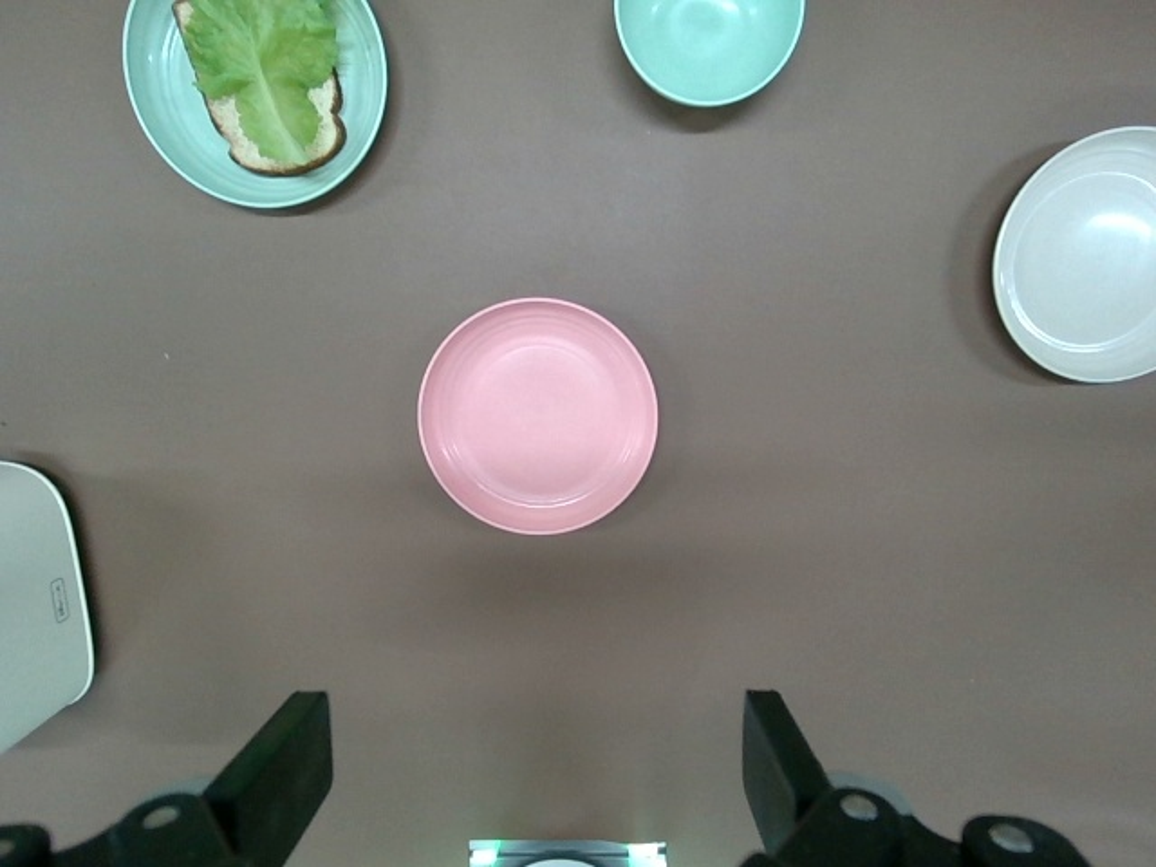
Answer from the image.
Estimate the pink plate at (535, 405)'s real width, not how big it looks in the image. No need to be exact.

20 centimeters.

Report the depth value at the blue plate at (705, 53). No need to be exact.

53 centimeters.

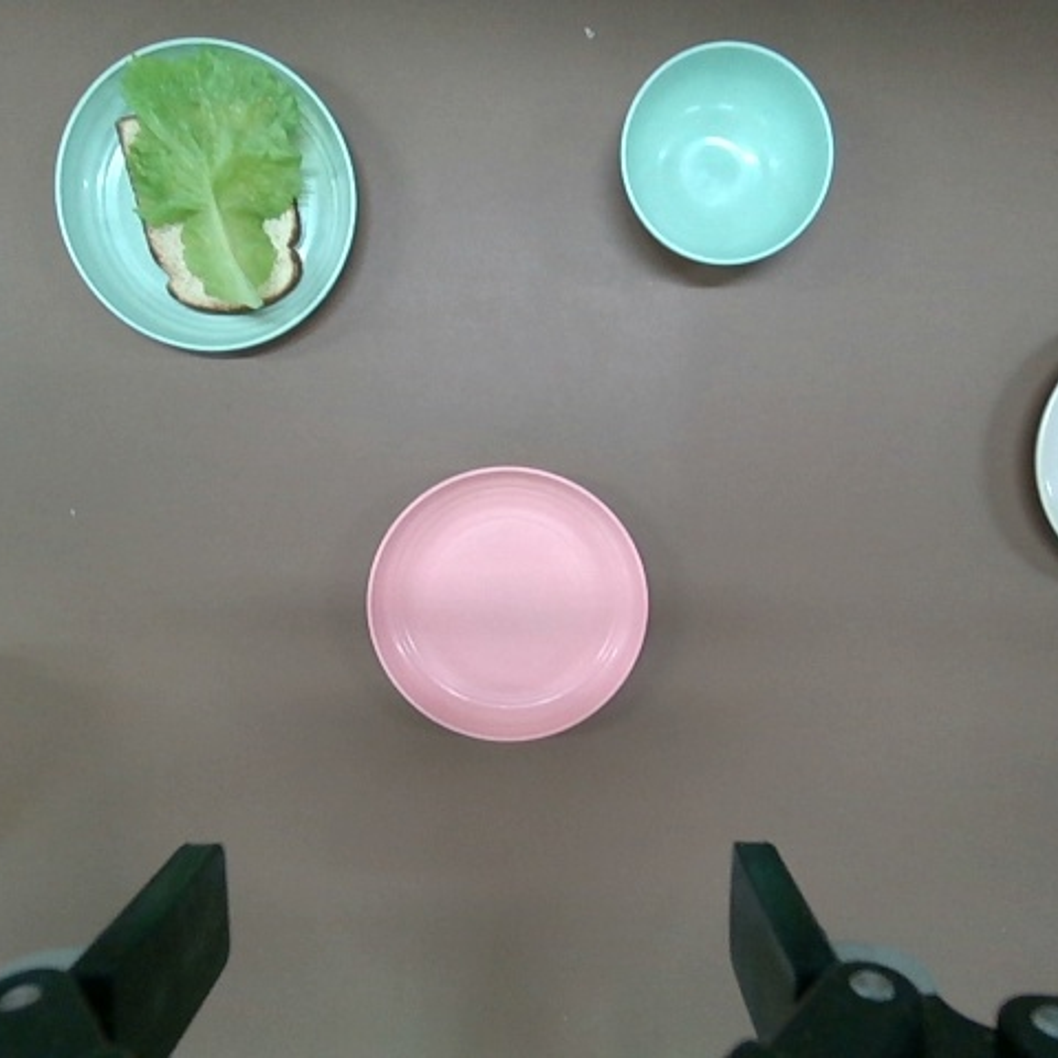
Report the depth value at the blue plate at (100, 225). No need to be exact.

58 centimeters.

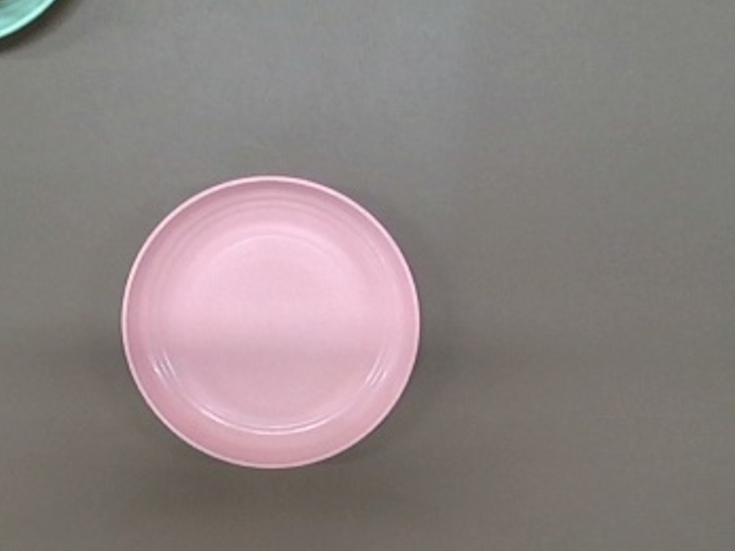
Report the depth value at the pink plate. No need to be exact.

57 centimeters.

